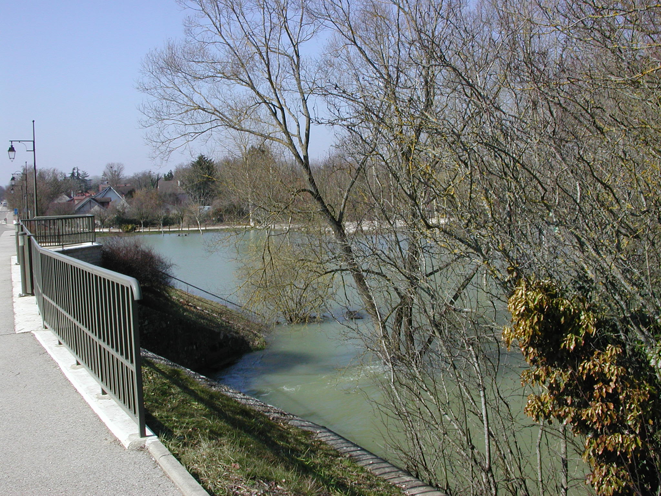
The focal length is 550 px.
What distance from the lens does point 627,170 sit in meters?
6.32

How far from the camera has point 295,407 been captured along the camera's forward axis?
14.0m

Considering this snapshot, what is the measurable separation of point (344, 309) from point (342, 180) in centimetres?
454

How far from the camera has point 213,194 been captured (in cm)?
6406

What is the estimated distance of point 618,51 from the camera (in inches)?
273

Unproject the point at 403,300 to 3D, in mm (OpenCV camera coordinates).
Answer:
(1432, 1025, 10852)

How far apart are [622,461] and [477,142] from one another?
13.0 feet

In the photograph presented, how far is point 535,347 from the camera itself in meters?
6.47

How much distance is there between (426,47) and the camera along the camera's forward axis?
7.46 m

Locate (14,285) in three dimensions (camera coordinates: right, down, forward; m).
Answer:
(-7.53, 0.90, 13.15)

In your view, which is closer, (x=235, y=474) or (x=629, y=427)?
(x=235, y=474)

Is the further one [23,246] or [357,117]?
[23,246]

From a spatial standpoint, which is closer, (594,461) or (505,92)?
(594,461)

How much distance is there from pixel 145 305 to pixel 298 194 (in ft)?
30.3

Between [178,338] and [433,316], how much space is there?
1409 cm

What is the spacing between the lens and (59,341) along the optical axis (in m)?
7.14

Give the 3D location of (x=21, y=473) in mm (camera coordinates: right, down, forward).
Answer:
(-2180, 1590, 3895)

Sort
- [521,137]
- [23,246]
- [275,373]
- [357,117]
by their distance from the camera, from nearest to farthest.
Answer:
1. [521,137]
2. [357,117]
3. [23,246]
4. [275,373]

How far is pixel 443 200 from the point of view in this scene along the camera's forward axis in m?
7.41

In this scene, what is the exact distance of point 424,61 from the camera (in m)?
8.86

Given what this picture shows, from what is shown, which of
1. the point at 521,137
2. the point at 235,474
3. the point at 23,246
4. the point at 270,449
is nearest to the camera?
the point at 235,474

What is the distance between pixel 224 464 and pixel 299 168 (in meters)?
16.7

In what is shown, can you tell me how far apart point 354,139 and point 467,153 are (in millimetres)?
3767
